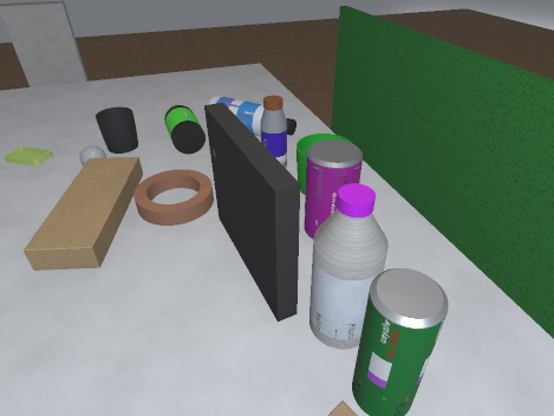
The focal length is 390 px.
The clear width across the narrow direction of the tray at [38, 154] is 3.4 cm.
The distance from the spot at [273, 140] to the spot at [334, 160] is 19.8 cm.
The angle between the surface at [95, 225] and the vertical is 89 deg.
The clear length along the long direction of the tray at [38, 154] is 6.0 cm.
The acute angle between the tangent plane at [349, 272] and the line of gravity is 1 deg.
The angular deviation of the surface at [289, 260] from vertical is 0 deg.
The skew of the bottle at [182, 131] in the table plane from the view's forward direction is 21 deg.
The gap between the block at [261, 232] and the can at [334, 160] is 6.9 cm.
